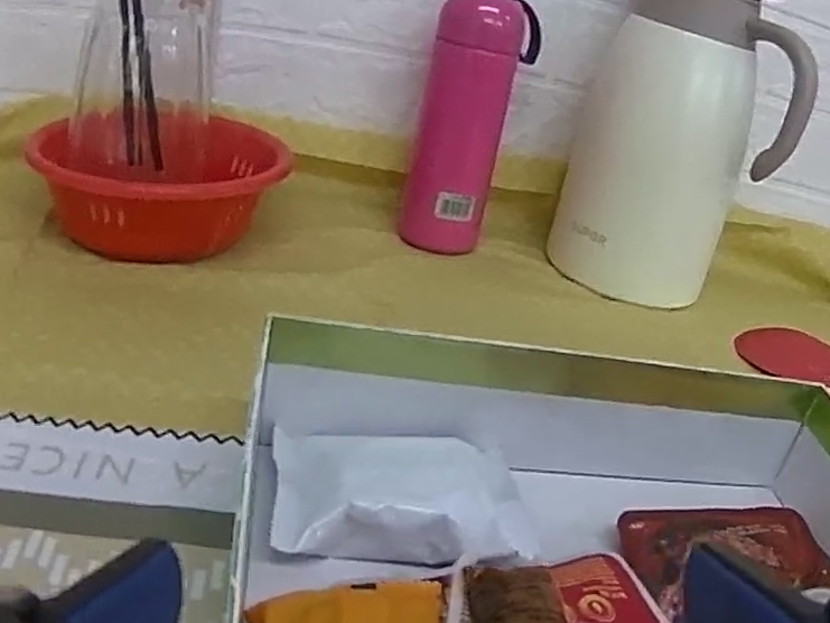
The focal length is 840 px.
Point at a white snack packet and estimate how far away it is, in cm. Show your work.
Location: (379, 500)
Endpoints: (276, 493), (523, 506)
Size in the image = √((523 − 276)² + (506 − 493)²) = 247 px
Physical size ≈ 10.2 cm
Distance from the camera = focal length × physical size ÷ size in the image = 840 × 10.2 ÷ 247 = 34.7 cm
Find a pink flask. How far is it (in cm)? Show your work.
Location: (491, 34)
Endpoints: (421, 111), (503, 127)
Size in the image = √((503 − 421)² + (127 − 111)²) = 84 px
Physical size ≈ 6.1 cm
Distance from the camera = focal length × physical size ÷ size in the image = 840 × 6.1 ÷ 84 = 61.0 cm
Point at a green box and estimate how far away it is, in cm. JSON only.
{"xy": [597, 439], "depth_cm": 39.5}
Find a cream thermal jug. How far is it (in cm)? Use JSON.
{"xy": [672, 95], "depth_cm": 56.3}
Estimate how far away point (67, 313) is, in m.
0.440
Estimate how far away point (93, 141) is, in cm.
49.8
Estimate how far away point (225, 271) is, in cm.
51.9
